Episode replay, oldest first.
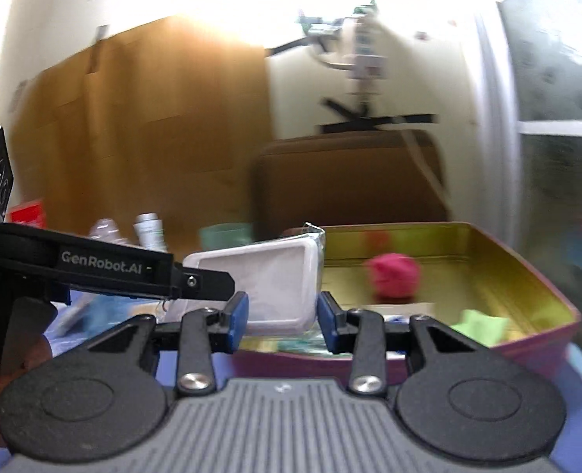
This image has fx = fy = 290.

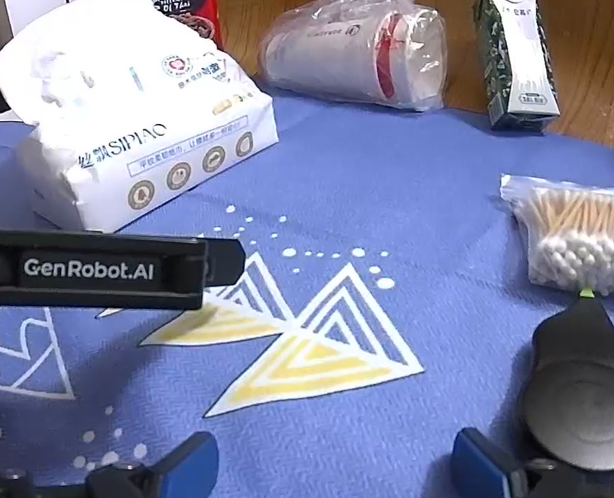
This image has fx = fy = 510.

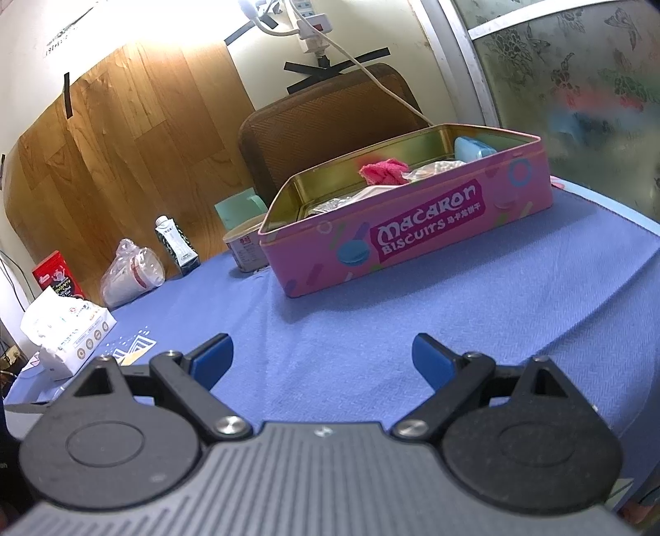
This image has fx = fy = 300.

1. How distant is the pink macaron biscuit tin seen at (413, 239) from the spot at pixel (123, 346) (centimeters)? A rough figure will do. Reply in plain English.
The distance is about 39 cm.
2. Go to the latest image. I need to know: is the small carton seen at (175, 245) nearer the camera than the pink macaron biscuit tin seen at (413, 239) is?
no
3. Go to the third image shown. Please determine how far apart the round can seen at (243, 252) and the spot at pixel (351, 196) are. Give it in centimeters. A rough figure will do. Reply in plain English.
Close to 22 cm.
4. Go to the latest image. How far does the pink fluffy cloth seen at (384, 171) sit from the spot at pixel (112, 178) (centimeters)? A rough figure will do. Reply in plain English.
I get 58 cm.
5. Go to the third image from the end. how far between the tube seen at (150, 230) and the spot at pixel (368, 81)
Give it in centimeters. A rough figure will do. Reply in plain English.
Roughly 48 cm.
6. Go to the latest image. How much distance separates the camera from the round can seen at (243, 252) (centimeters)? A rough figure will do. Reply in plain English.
39 cm from the camera.
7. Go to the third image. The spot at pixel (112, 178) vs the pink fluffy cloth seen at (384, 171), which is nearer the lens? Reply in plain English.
Pretty sure it's the pink fluffy cloth seen at (384, 171).
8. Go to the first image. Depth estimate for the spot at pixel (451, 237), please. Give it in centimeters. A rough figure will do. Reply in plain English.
43 cm from the camera.
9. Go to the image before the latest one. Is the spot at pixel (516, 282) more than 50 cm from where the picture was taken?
no
